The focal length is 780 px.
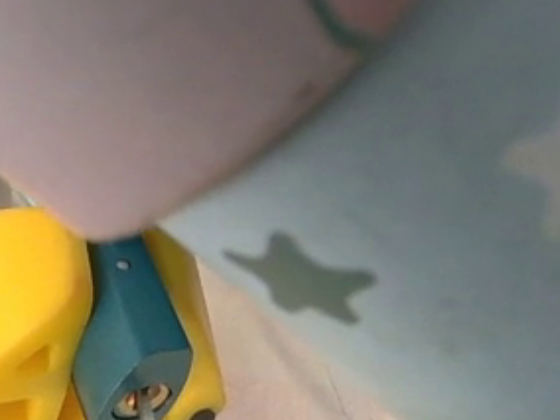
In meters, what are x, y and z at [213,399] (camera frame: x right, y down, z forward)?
(-0.011, 0.031, 0.126)

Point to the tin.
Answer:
(541, 75)

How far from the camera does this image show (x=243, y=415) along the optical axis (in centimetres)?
31.7

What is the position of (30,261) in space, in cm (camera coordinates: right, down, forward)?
(-3.4, 0.7, 10.1)

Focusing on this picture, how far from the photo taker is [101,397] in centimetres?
9.9

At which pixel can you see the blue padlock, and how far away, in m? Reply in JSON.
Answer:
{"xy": [133, 344], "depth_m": 0.096}

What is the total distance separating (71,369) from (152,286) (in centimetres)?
1.7

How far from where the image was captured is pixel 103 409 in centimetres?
9.9

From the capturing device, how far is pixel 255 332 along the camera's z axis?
1.052 ft

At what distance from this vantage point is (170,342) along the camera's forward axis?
3.84 inches

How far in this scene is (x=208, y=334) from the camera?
0.388 feet

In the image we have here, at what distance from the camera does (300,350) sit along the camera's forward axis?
280mm

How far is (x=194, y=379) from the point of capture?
0.116 m
